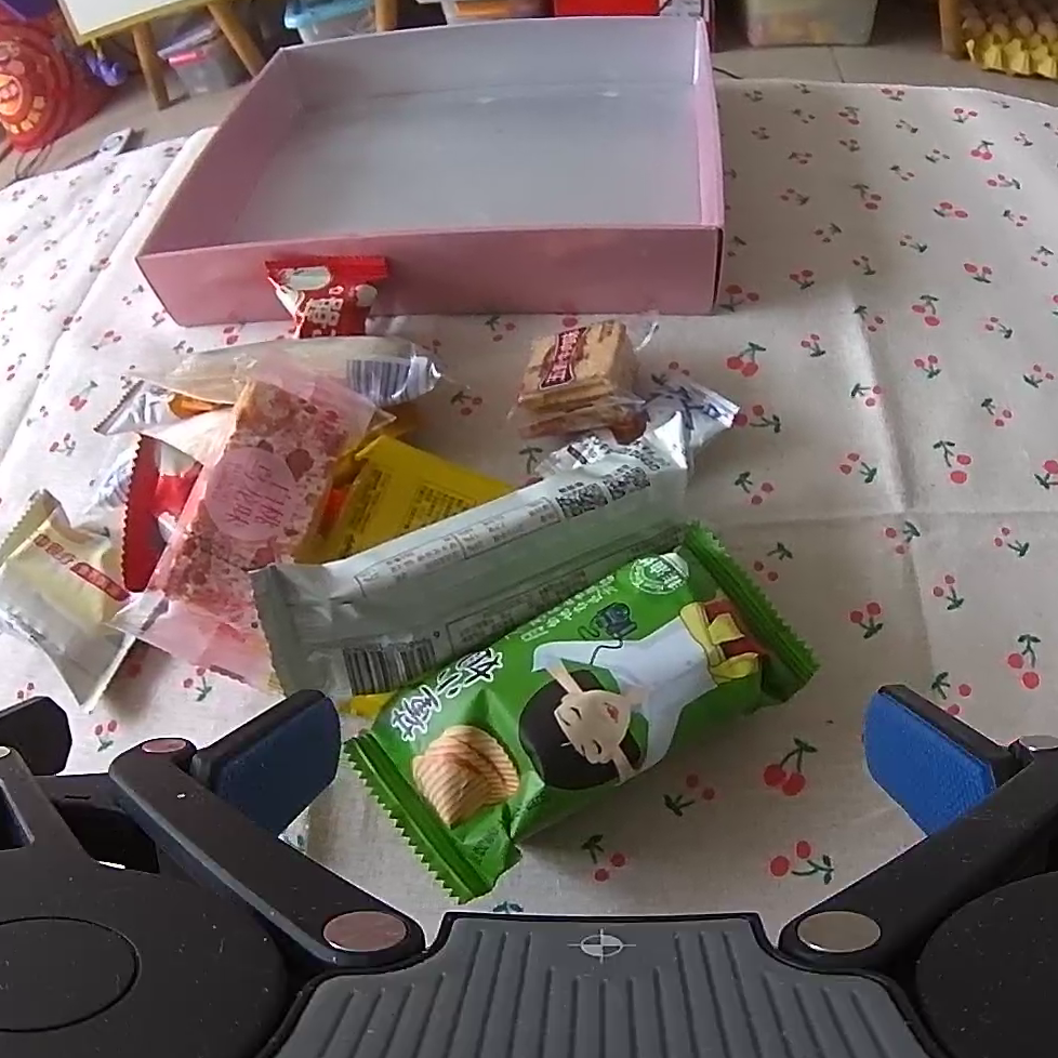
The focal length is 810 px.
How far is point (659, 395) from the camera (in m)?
0.29
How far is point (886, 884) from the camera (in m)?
0.06
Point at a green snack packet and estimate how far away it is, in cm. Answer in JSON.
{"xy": [484, 753], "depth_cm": 19.6}
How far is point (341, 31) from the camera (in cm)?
107.9
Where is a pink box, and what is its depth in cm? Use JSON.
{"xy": [526, 161], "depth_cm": 38.9}
